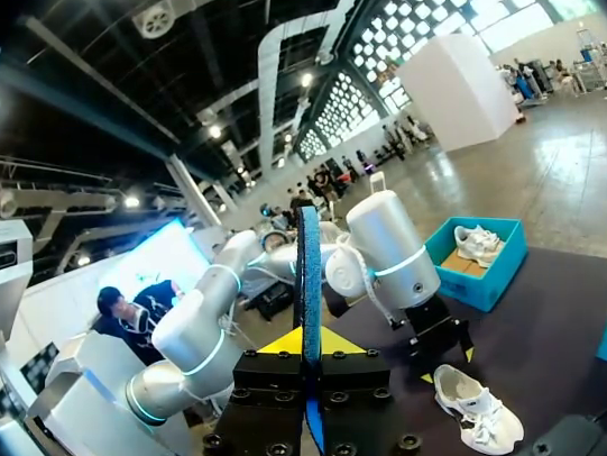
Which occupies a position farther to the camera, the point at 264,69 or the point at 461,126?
the point at 264,69

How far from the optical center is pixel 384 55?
5.395m

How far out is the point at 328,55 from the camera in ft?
18.936

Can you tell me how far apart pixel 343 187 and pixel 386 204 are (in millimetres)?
7066

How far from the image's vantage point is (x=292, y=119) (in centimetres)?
756.7

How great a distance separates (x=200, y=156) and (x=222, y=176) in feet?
3.526

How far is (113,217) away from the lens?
16.701 feet

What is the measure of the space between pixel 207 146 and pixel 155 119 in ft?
8.346

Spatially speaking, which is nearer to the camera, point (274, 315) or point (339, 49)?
point (274, 315)

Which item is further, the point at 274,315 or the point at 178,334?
the point at 274,315

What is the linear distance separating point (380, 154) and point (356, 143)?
898mm

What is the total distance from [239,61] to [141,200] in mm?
4727

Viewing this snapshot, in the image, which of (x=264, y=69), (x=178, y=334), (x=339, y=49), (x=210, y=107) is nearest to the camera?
(x=178, y=334)

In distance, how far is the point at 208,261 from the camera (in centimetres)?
210.5

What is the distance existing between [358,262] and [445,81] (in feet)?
19.292

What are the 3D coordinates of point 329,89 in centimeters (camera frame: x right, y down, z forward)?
(85.8, -492.4, 731.0)

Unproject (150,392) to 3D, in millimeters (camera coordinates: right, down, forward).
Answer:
(-307, 315, 306)

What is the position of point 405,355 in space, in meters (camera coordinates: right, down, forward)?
(0.320, 0.398, 0.615)

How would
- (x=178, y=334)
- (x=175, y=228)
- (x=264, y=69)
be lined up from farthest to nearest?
1. (x=264, y=69)
2. (x=175, y=228)
3. (x=178, y=334)

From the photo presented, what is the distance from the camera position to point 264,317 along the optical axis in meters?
3.688

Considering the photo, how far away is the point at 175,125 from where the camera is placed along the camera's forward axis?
17.167ft

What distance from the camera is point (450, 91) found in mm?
4004

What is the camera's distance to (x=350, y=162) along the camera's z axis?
737.8 centimetres
